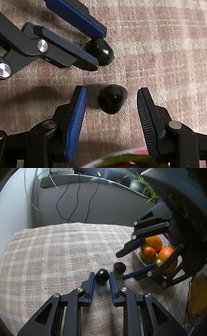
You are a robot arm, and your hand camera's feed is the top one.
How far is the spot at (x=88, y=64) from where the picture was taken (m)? 0.125 meters
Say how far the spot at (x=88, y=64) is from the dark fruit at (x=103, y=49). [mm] 19 millimeters
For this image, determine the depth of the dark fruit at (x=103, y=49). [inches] 5.2 inches
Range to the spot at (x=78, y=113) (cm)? 9.7 centimeters
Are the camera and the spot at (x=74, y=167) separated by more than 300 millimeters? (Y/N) N
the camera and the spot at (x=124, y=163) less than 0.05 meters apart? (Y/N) N
